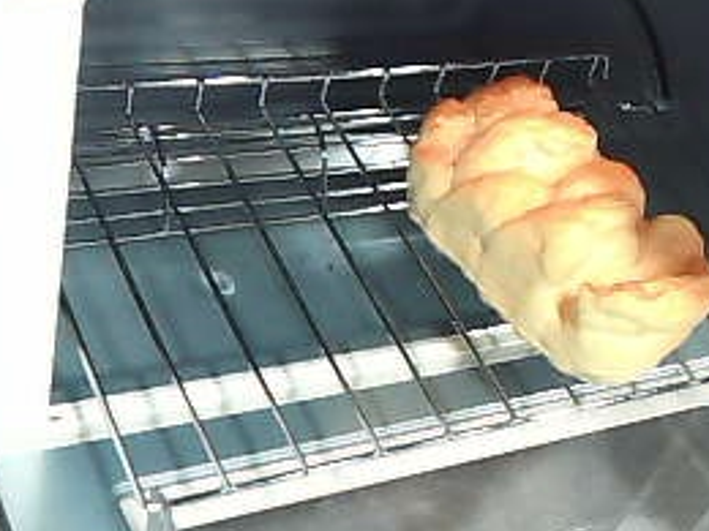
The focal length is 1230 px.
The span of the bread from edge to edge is 5.5 centimetres.
